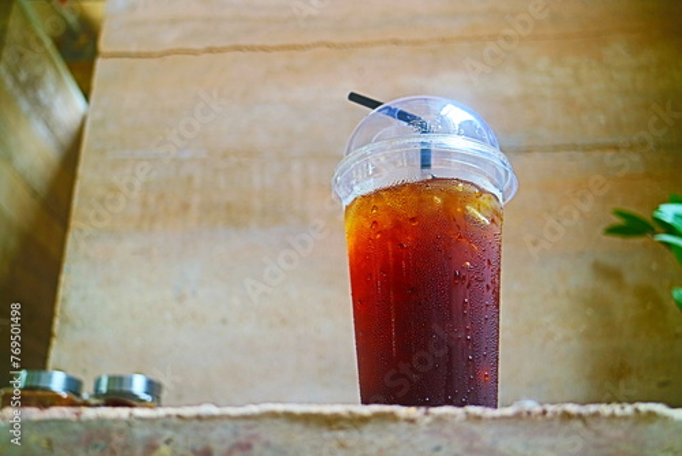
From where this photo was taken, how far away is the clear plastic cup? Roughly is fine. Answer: 24 inches
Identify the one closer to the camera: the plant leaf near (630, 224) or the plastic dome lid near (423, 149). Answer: the plastic dome lid
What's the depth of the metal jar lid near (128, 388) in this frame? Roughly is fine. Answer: 26 inches
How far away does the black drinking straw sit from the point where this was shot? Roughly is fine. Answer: 26 inches
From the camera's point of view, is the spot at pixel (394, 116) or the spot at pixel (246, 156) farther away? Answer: the spot at pixel (246, 156)
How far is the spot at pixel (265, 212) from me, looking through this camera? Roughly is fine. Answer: 36 inches
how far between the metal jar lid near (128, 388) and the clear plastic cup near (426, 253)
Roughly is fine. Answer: 8 inches
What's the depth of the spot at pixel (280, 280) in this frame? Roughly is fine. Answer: 35 inches
